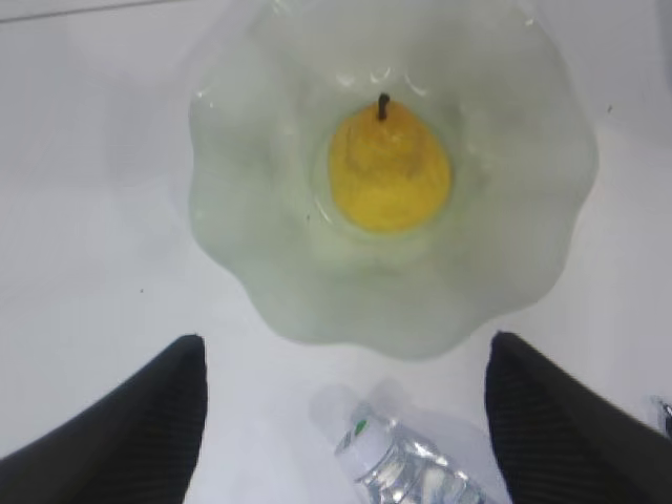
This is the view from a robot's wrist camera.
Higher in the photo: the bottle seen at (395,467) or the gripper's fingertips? The gripper's fingertips.
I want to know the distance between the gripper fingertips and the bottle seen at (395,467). 22.6 centimeters.
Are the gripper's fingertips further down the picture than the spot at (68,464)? No.
